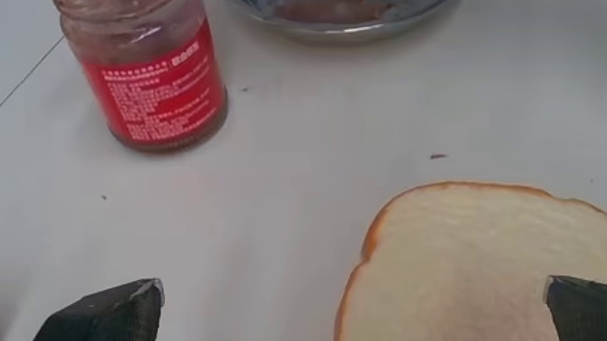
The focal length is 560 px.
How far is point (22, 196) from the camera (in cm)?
24.6
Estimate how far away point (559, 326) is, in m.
0.10
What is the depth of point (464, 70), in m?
0.27
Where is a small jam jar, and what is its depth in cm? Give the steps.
Position in the image: (135, 33)
Edges: (80, 60), (205, 16)
Apparent size = sqrt((205 - 80)^2 + (60 - 16)^2) = 133 px
Real size ≈ 5.1 cm
Distance = focal length * real size / apparent size = 560 * 5.1 / 133 = 21.5 cm
